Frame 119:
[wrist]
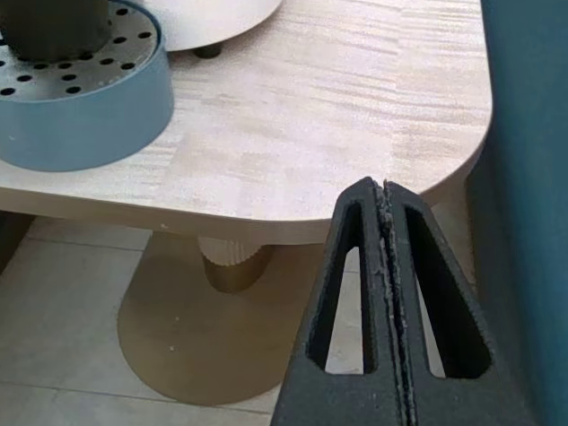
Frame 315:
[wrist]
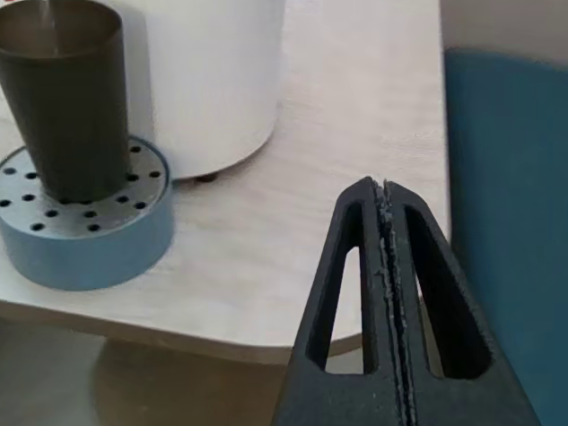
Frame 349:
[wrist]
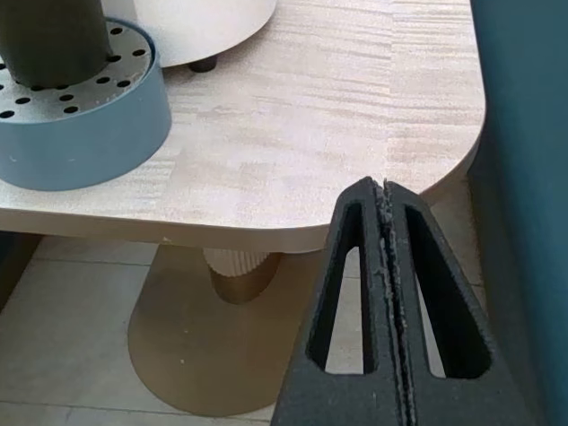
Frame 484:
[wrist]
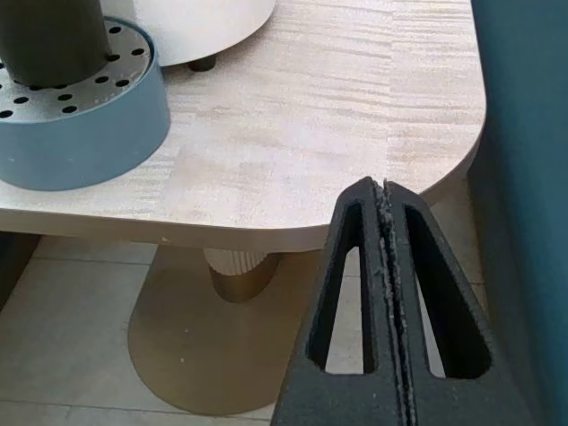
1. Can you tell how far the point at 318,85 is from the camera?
I'd estimate 42.0 centimeters.
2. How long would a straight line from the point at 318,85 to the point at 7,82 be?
Roughly 20.0 centimeters in a straight line.
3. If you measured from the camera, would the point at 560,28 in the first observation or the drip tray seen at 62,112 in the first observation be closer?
The drip tray seen at 62,112 in the first observation is closer to the camera.
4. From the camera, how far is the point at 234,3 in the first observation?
The camera is 41.4 centimeters from the point at 234,3 in the first observation.
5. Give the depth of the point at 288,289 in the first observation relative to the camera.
The depth is 114.3 centimeters.
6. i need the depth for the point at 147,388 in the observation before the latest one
The point at 147,388 in the observation before the latest one sits about 103.8 centimeters away.
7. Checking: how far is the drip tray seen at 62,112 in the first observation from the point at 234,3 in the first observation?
Roughly 15.6 centimeters.
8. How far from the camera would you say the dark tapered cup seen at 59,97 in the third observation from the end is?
It's about 34.1 centimeters away.
